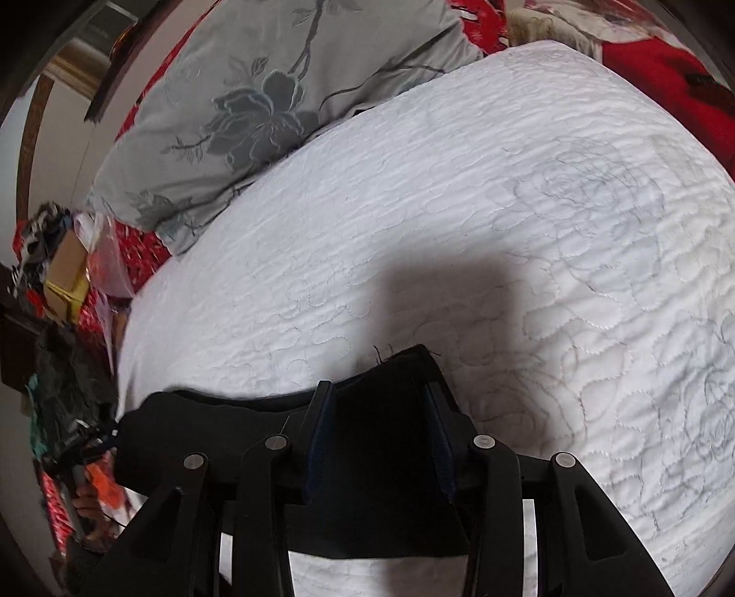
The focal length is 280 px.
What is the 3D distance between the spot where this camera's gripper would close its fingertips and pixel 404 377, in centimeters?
1.6

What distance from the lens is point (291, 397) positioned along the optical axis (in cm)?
17.6

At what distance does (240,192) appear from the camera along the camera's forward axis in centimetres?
37.1

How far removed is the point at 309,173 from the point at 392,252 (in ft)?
0.532

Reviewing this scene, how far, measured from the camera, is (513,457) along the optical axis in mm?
68

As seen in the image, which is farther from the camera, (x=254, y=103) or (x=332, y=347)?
(x=254, y=103)

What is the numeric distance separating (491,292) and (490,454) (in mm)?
84

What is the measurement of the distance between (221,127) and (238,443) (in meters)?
0.347

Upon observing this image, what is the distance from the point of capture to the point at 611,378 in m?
0.089

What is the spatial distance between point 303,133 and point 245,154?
8.5cm

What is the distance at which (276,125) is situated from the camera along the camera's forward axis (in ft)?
0.924

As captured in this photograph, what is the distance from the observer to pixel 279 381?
0.188m

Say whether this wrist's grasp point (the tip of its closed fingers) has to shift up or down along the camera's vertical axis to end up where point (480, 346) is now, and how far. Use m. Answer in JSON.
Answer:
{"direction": "up", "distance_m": 0.021}

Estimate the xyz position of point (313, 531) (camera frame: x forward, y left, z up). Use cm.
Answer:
(11.9, 3.3, -11.9)

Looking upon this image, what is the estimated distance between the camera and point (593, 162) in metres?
0.115

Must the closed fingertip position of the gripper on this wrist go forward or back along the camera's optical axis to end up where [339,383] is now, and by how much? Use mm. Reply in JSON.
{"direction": "forward", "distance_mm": 28}

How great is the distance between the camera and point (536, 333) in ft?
0.375

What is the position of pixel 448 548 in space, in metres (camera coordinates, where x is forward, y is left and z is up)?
(0.092, -0.034, -0.106)

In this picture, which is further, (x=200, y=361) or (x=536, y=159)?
(x=200, y=361)

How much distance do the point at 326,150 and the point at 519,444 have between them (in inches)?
12.23

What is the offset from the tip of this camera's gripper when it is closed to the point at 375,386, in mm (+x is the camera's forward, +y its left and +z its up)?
(12, 0, -1)

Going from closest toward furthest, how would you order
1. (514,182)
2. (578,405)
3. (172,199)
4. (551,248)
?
(578,405)
(551,248)
(514,182)
(172,199)

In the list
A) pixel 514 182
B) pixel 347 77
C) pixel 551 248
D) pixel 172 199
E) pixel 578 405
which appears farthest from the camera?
pixel 172 199

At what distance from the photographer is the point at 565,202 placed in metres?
0.121

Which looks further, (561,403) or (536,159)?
(536,159)

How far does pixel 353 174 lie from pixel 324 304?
121mm

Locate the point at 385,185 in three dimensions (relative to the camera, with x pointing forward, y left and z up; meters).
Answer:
(0.198, -0.009, 0.096)
